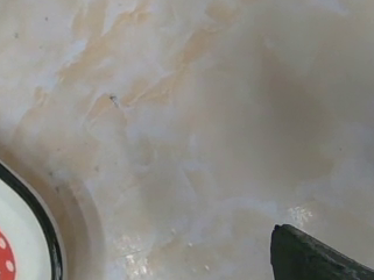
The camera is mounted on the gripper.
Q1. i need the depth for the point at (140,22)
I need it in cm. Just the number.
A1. 21.3

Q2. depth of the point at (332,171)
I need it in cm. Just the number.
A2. 18.4

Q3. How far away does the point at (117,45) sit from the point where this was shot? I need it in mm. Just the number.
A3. 218

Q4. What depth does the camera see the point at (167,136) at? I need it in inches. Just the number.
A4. 8.3

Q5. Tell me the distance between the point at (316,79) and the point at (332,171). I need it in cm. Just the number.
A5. 3.3

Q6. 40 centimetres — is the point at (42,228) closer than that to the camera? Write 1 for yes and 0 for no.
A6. 1

